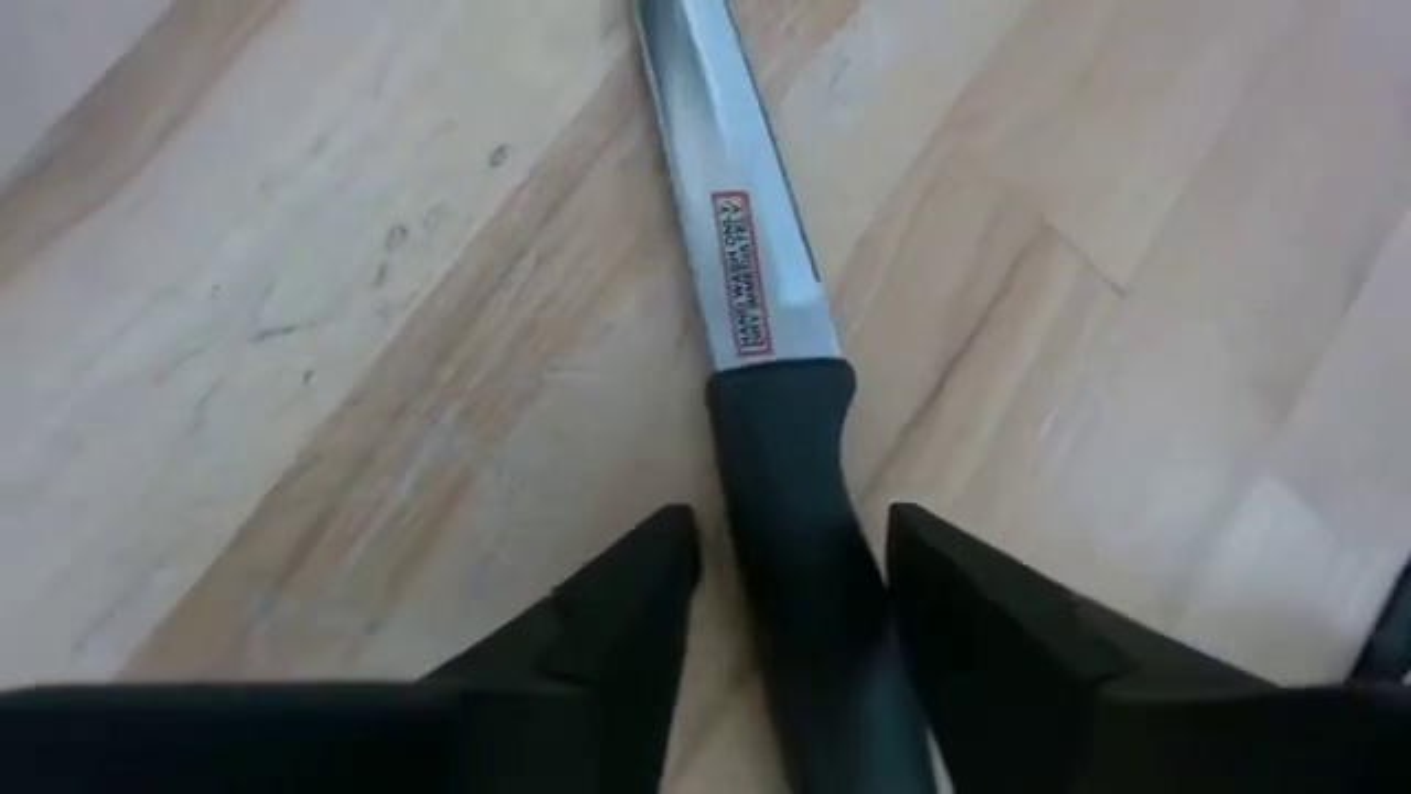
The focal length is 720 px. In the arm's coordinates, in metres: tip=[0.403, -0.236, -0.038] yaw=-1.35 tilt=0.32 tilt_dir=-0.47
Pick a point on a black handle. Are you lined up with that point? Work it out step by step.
Black handle: pixel (792, 477)
Where the gripper would land: (777, 529)
Error right in the picture ≈ -0.001 m
Error up in the picture ≈ 0.009 m
Picture right, in the arm's axes = (cos(yaw), sin(yaw)) = (cos(-1.35), sin(-1.35)) = (0.219, -0.976)
Picture up, in the arm's axes = (-sin(yaw), cos(yaw)) = (0.976, 0.219)
Move = error right × picture right + error up × picture up = -0.001 × (0.219, -0.976) + 0.009 × (0.976, 0.219) = (0.009, 0.003) m
Goal = tip + move = (0.403, -0.236) + (0.009, 0.003) = (0.412, -0.233) m
Distance to move = √(0.009² + 0.003²) = 0.009 m
Lined up (within 0.02 m)? 0.009 < 0.02, so yes
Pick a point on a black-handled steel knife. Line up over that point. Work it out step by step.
Black-handled steel knife: pixel (763, 331)
Where the gripper would land: (777, 529)
Error right in the picture ≈ -0.004 m
Error up in the picture ≈ 0.030 m
Picture right, in the arm's axes = (cos(yaw), sin(yaw)) = (cos(-1.35), sin(-1.35)) = (0.219, -0.976)
Picture up, in the arm's axes = (-sin(yaw), cos(yaw)) = (0.976, 0.219)
Move = error right × picture right + error up × picture up = -0.004 × (0.219, -0.976) + 0.030 × (0.976, 0.219) = (0.028, 0.010) m
Goal = tip + move = (0.403, -0.236) + (0.028, 0.010) = (0.431, -0.226) m
Distance to move = √(0.028² + 0.010²) = 0.030 m
Lined up before the move (within 0.02 m)? 0.030 ≥ 0.02, so no
